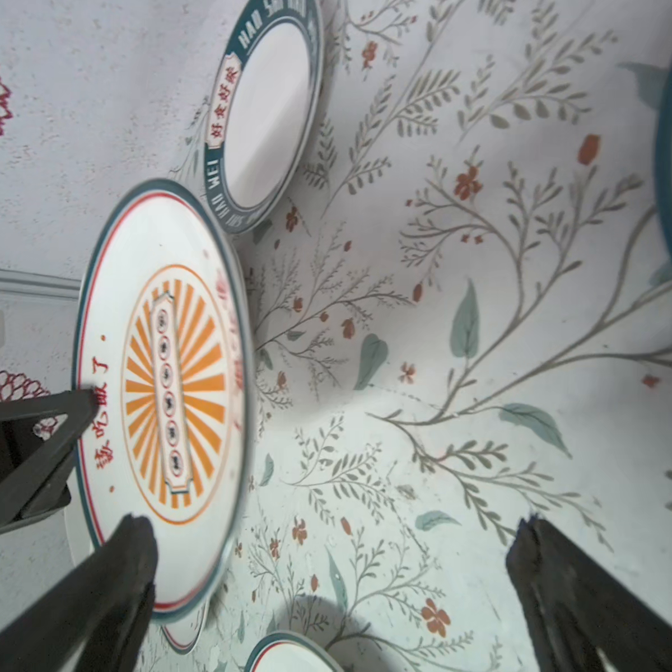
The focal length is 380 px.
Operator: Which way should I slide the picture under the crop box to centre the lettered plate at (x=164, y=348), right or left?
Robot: Right.
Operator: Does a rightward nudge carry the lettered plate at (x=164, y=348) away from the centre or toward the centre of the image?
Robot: Toward the centre.
